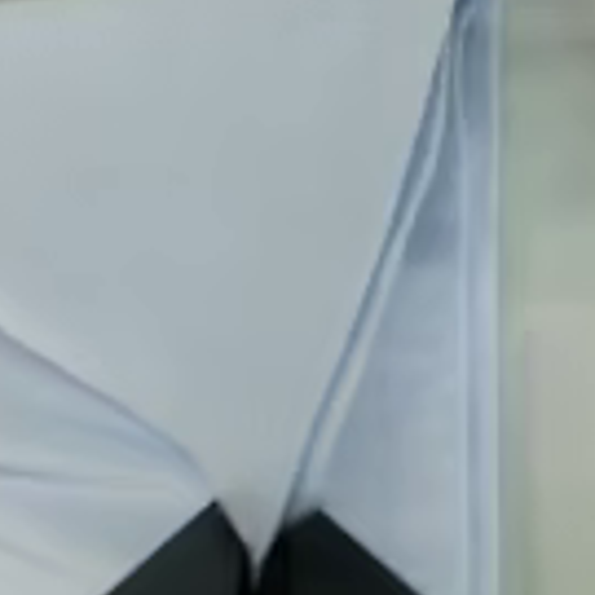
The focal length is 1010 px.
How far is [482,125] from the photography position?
0.21 meters

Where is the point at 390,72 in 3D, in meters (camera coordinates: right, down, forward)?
(0.020, -0.048, 0.216)

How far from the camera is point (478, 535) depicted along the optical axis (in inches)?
9.19

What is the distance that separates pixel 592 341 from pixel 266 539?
82mm

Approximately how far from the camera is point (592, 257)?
0.21 metres

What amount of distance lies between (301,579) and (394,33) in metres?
0.12

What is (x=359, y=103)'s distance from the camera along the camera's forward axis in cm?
22.1

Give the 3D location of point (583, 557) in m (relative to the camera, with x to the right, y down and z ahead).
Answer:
(0.063, 0.058, 0.226)

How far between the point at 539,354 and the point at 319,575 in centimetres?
9.1

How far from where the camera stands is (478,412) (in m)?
0.23

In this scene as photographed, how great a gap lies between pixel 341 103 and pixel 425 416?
0.239 feet

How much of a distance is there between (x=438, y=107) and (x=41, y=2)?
106 millimetres

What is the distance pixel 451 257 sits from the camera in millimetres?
220

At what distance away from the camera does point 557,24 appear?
19.7 centimetres

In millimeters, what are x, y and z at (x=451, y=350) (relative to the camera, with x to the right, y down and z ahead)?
(34, 12, 225)

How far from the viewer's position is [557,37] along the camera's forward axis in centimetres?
19.8

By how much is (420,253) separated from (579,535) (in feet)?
0.23

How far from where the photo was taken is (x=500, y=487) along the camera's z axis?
0.23 metres
